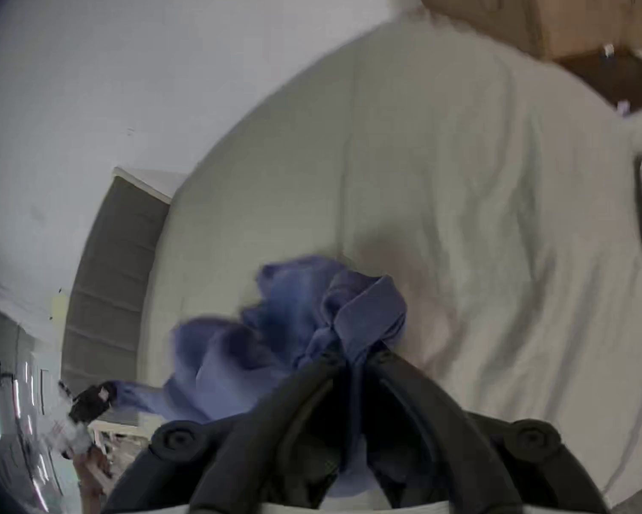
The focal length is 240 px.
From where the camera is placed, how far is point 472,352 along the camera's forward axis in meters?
0.18

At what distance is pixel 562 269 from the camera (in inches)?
5.87

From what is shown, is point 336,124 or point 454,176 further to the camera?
point 336,124

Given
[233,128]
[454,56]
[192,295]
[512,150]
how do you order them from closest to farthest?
[512,150]
[454,56]
[192,295]
[233,128]

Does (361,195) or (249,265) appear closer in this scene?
(361,195)

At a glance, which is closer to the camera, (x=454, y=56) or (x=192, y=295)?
(x=454, y=56)

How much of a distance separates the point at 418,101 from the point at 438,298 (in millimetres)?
323

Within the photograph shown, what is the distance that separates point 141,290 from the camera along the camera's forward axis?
36.87 inches

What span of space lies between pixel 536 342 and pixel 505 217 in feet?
0.43

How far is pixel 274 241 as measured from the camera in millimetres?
413

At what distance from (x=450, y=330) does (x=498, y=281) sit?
0.219 feet

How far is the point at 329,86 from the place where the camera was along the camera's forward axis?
531 mm

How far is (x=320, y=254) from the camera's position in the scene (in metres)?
0.34

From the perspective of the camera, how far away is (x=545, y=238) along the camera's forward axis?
0.548 ft

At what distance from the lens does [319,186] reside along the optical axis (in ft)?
1.29

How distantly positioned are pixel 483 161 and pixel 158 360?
0.90 meters

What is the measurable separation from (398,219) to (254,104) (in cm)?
86.1

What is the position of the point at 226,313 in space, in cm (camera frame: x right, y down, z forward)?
(-18.1, 10.7, 43.5)

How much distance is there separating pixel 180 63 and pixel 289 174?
0.74 m

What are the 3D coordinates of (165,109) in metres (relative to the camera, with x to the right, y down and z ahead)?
(-0.681, -0.597, 0.769)

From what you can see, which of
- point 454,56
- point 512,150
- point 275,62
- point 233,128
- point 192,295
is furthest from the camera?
point 233,128

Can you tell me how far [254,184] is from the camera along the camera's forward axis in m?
0.54

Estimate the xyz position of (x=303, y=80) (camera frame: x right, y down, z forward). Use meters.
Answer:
(-0.076, -0.579, 0.665)
